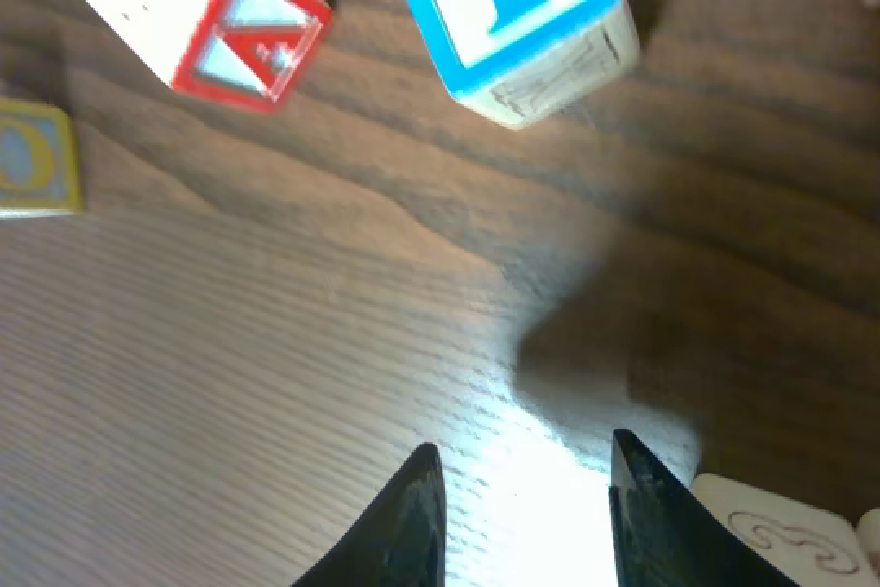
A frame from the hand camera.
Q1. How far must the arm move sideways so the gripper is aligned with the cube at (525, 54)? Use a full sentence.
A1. The lateral shift required before the jaws line up with the cube at (525, 54) is 0.1 inches right.

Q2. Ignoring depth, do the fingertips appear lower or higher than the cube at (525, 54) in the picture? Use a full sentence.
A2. In the picture, the fingertips appear lower than the cube at (525, 54).

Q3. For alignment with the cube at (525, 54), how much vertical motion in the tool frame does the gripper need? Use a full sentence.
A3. From the hand camera's perspective, the cube at (525, 54) is offset from the gripper centerline by 2.8 inches up.

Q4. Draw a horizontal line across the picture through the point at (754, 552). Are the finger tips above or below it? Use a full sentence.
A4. In the picture, the finger tips are above the point at (754, 552).

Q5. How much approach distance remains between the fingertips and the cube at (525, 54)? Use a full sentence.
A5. In the pointing direction, the distance still to close between the jaws and the cube at (525, 54) is 0.6 inches.

